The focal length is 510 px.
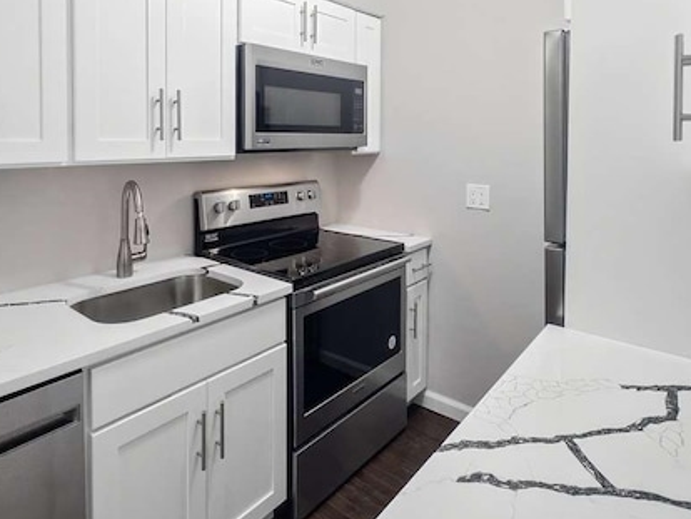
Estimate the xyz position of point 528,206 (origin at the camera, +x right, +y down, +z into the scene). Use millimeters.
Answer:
(849, -259, 2410)

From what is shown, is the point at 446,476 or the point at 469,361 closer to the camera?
the point at 446,476

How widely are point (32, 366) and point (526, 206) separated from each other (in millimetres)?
2057

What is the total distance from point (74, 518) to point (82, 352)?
0.42 m

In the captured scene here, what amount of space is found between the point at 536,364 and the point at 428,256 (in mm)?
1563

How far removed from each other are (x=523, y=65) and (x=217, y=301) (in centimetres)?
175

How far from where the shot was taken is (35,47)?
1367 mm

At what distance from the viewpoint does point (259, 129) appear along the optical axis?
2043 mm

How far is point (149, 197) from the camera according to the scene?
2.02 metres

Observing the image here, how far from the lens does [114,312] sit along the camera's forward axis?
179 centimetres

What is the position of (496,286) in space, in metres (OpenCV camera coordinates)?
(0.73, 0.12, 2.56)

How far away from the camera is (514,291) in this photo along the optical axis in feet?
8.23

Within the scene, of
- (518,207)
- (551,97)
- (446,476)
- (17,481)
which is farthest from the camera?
(518,207)

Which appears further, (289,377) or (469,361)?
(469,361)

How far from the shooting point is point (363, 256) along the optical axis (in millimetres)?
2171

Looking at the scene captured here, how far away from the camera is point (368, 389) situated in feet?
7.63

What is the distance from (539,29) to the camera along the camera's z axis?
2249 millimetres

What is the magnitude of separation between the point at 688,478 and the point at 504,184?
1780mm

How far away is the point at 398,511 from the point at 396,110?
7.68ft

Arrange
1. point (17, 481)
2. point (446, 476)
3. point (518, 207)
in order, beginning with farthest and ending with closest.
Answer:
point (518, 207) > point (17, 481) > point (446, 476)

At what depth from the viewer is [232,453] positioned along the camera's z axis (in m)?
1.72

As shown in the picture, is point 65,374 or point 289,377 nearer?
point 65,374

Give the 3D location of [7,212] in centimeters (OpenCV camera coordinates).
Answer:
(-111, -16, 162)
